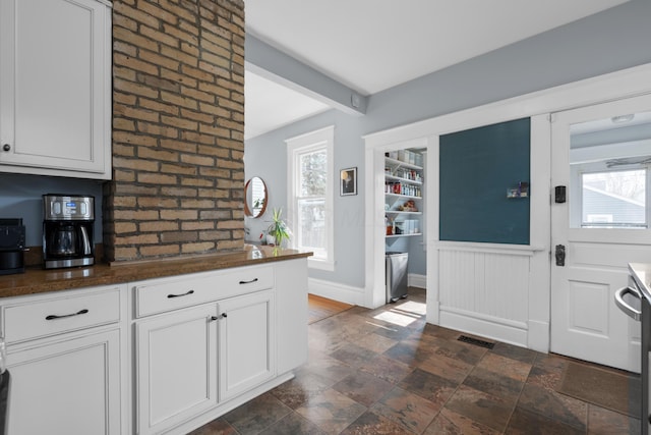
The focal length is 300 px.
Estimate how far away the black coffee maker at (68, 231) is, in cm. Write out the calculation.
Opposite edges: (68, 194), (68, 267)
Physical size ≈ 36.9 cm
Size in the image = 267 - 194 = 73 px
Depth = focal length * physical size / size in the image = 300 * 36.9 / 73 = 151.6 cm
